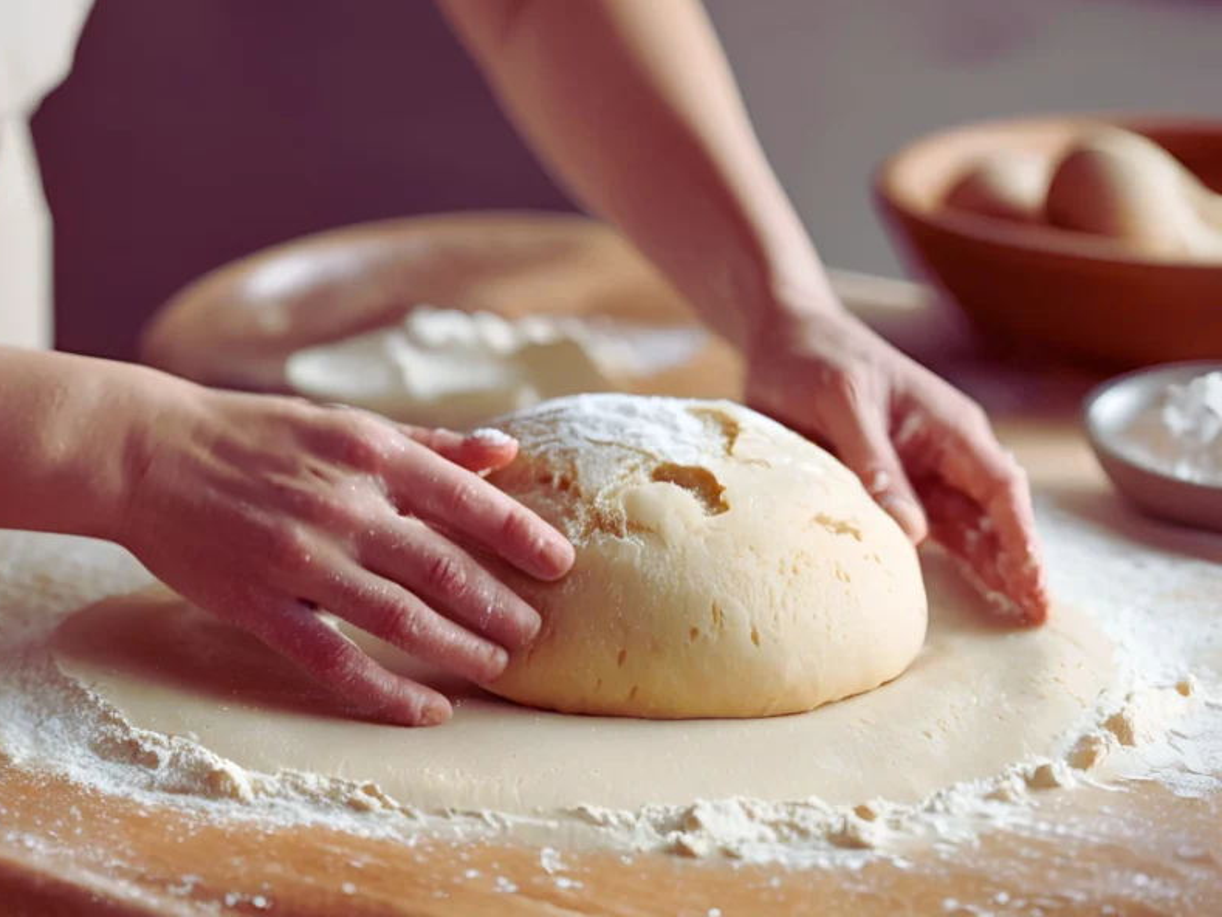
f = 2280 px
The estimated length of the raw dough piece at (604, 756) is 367 mm.
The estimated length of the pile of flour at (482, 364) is 224 mm.
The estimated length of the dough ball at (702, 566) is 171 mm.
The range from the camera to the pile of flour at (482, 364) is 1212 mm.
